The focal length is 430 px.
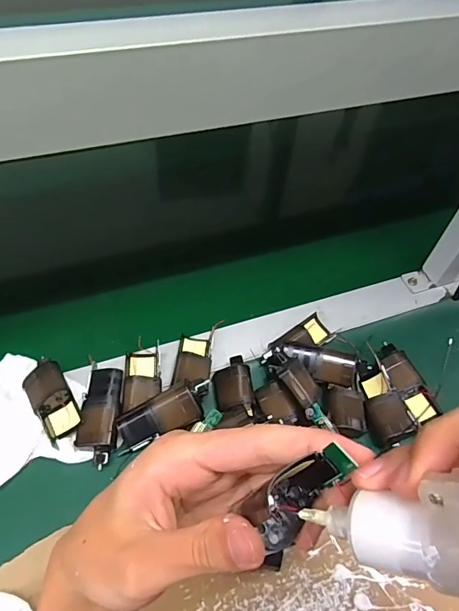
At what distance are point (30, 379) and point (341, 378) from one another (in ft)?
1.032

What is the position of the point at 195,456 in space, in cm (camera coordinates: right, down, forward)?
(-1.5, 6.5, 18.5)

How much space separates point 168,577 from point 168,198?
773 mm

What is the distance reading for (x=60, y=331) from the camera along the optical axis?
3.455 feet

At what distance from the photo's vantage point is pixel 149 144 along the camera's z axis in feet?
2.743

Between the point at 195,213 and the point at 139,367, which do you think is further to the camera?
the point at 195,213

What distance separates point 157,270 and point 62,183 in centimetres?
24.7

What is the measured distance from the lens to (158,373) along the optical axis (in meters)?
0.443

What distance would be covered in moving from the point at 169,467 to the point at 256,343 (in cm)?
30.8

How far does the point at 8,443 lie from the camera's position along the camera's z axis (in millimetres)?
399

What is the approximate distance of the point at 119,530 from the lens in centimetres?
19.1

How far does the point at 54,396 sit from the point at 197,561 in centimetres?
28.8

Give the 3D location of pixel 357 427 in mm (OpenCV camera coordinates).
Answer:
(125, 119, 422)

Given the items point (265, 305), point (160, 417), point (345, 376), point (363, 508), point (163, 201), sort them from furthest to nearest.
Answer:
point (163, 201), point (265, 305), point (345, 376), point (160, 417), point (363, 508)

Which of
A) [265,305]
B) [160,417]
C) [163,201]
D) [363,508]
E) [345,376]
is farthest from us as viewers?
[163,201]

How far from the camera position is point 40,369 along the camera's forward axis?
0.437m

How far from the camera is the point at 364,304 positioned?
53.0cm

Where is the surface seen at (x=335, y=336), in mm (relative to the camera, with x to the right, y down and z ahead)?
(119, 35, 485)

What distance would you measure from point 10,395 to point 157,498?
294mm

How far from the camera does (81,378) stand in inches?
17.82

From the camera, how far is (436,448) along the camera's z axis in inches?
5.33

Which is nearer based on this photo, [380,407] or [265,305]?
[380,407]
